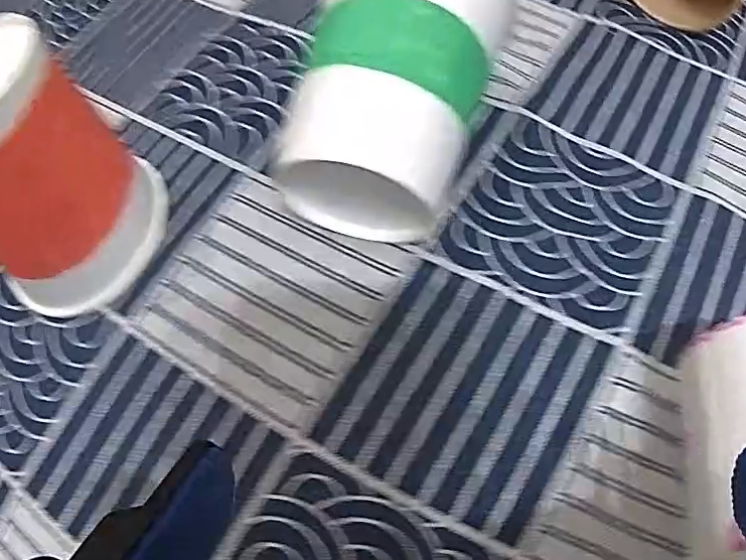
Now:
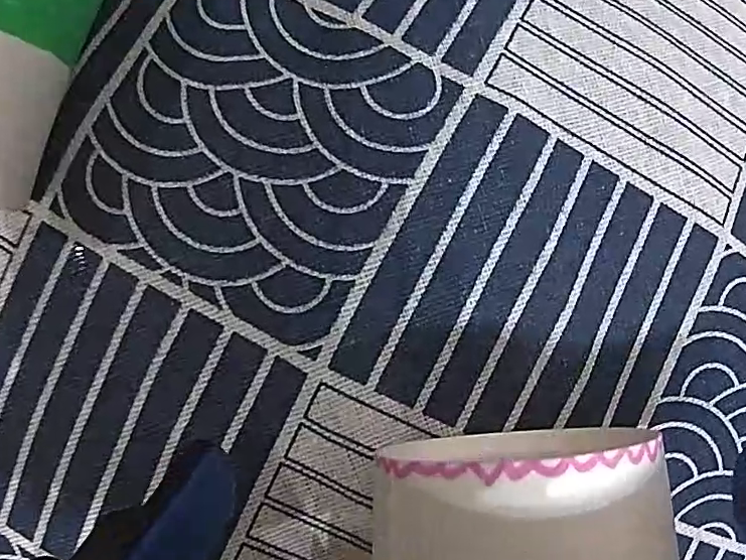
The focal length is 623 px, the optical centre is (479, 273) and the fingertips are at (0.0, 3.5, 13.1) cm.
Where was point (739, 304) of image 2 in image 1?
out of view
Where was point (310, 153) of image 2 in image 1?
[599, 224]
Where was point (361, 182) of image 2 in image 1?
[633, 240]
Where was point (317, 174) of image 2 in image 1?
[606, 235]
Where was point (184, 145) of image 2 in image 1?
[519, 217]
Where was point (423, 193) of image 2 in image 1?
[672, 247]
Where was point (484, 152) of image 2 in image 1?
[701, 224]
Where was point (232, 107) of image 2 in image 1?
[548, 197]
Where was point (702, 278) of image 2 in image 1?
out of view
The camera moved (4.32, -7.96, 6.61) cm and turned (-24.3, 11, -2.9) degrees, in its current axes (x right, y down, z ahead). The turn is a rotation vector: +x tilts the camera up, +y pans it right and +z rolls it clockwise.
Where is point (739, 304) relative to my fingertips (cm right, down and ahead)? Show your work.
Same point in image 1: out of view, so can't triangulate
Depth by eye ≈ 15.5 cm
Right of the camera ≈ 6.9 cm
Down from the camera ≈ 0.8 cm
Offset = (right, down, depth) − fingertips = (6.9, 0.8, 15.5) − (0.0, 3.5, 13.1) = (6.9, -2.7, 2.4) cm
Between the fingers? no
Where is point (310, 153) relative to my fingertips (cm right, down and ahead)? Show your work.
Same point in image 1: (599, 224)
Lens distortion: small
With the camera's turn undone = (599, 224) rotated by (24.3, -11, 2.9) degrees = (494, -62)
Parallax in y = -62 − 153 = -215 px
Pixels from centre = -62 − 273 = -335 px
Depth = (focal length × move down − pixels from centre × move ahead) / parallax = (623 × (-7.96) − (-335) × 6.61) / (-215) = (-4959.08 − (-2214.35)) / (-215) = -2744.73 / (-215) = 12.8 cm
Right of the camera ≈ -3.6 cm
Down from the camera ≈ -2.6 cm
Offset = (right, down, depth) − fingertips = (-3.6, -2.6, 12.8) − (0.0, 3.5, 13.1) = (-3.6, -6.1, -0.3) cm
Between the fingers? no
